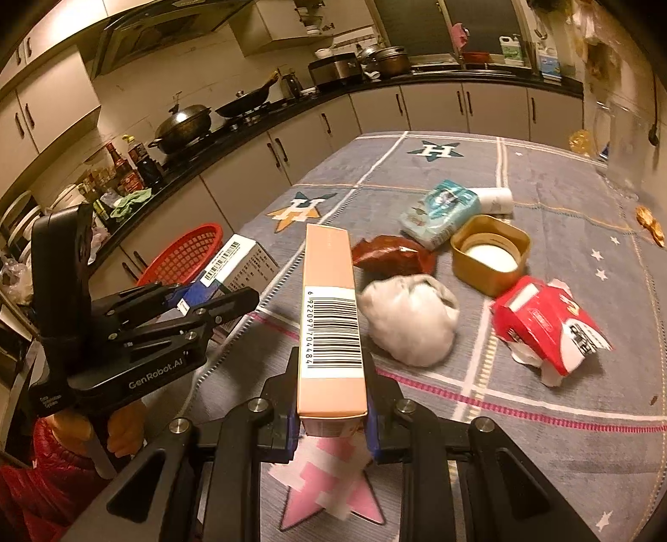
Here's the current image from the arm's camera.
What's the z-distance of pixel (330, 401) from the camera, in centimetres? Roughly 7.9 centimetres.
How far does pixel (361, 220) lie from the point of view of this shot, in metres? 0.311 metres, roughly.
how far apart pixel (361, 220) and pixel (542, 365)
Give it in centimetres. 24.6 centimetres or so.
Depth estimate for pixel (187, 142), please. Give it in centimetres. It's 97.7 centimetres away.
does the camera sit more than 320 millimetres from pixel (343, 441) Nope.
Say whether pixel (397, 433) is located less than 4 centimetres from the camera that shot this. Nope.
